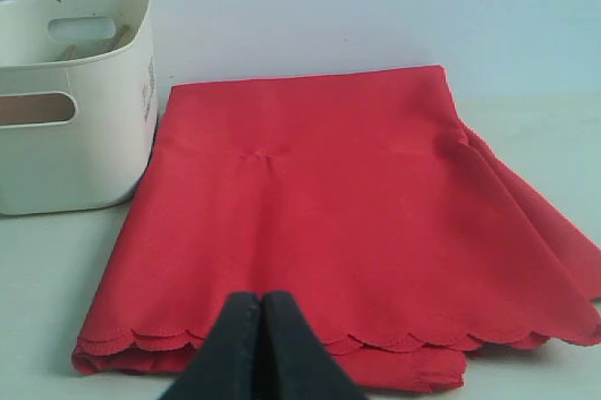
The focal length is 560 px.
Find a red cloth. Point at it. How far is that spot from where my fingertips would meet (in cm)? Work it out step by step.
Where the fingertips would meet: pixel (263, 334), depth ≈ 12.0 cm
Red cloth: pixel (343, 190), depth ≈ 49.7 cm
Forward = object depth − fingertip depth = 49.7 − 12.0 = 37.7 cm
Right of the fingertips ≈ 7.6 cm
Down from the fingertips ≈ -2.2 cm
Straight-line distance = √(forward² + right² + down²) = √(37.7² + 7.6² + (-2.2)²) = 38.5 cm
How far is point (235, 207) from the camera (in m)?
0.478
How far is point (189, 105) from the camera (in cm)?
62.7
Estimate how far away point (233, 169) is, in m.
0.533
